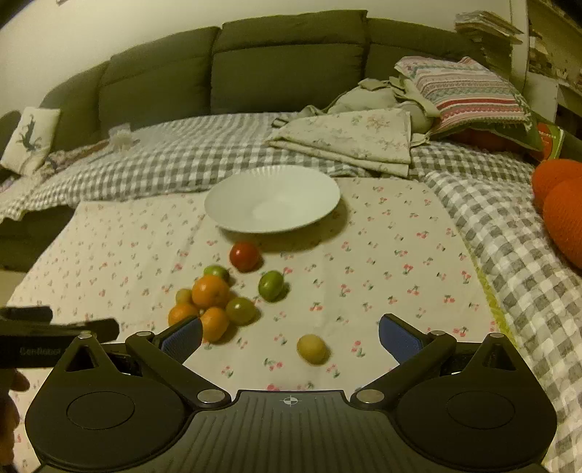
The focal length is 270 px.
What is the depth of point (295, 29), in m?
0.745
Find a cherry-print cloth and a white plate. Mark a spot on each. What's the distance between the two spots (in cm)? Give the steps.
Cherry-print cloth: at (389, 250), depth ≈ 34.7 cm
White plate: at (269, 199), depth ≈ 46.3 cm
Difference in the image plane ≈ 19.0 cm
Depth difference = 46.3 - 34.7 = 11.6 cm
Distance = √(difference in the image plane² + depth difference²) = √(19.0² + 11.6²) = 22.3 cm
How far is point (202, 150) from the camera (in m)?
0.539
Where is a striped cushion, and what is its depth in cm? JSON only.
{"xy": [469, 94], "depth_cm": 47.1}
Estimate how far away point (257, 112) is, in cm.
87.6
